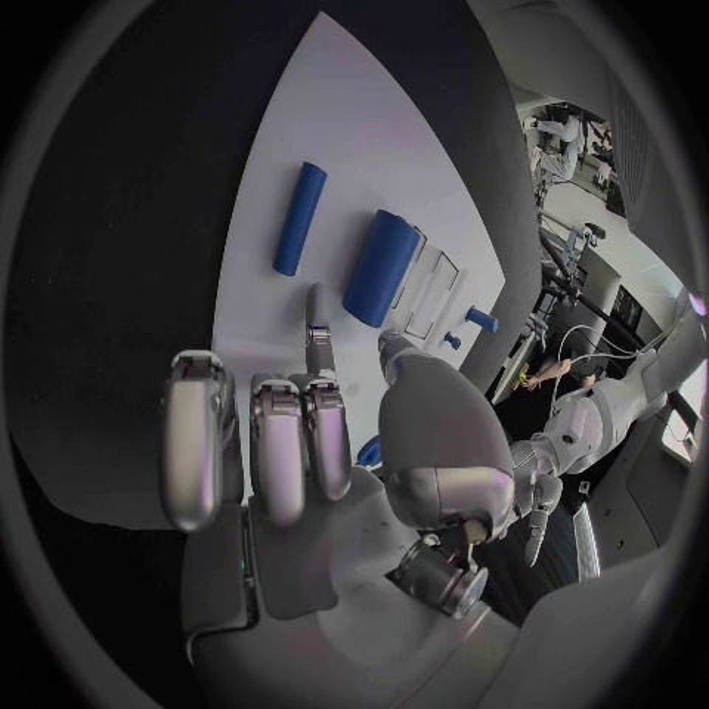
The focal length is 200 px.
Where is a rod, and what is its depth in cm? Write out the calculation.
Location: (299, 217)
Endpoints: (281, 274), (315, 166)
Apparent span = √((315 - 281)² + (274 - 166)²) = 113 px
Physical span ≈ 5.0 cm
Distance from the camera = focal length × physical span / apparent span = 200 × 5.0 / 113 = 8.8 cm
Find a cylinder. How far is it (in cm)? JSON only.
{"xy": [381, 266], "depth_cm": 11.9}
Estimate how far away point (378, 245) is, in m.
0.116
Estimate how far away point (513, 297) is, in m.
0.362
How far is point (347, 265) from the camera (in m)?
0.136
